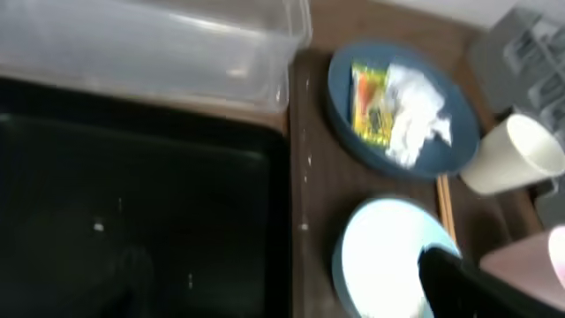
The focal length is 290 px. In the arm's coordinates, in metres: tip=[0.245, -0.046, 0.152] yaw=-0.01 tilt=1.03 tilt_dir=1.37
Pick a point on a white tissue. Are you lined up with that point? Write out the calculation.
White tissue: pixel (418, 101)
Going straight down, the gripper lands at: (222, 302)
Offset right in the picture ≈ 0.217 m
Offset up in the picture ≈ 0.234 m
Picture right, in the arm's axes = (cos(yaw), sin(yaw)) = (cos(-0.01), sin(-0.01)) = (1.000, -0.010)
Picture up, in the arm's axes = (-sin(yaw), cos(yaw)) = (0.010, 1.000)
Move = offset right × picture right + offset up × picture up = 0.217 × (1.000, -0.010) + 0.234 × (0.010, 1.000) = (0.219, 0.232) m
New position = tip + move = (0.245, -0.046) + (0.219, 0.232) = (0.464, 0.186) m
Distance to move = √(0.219² + 0.232²) = 0.319 m
Lined up (within 0.02 m)? 0.319 ≥ 0.02, so no
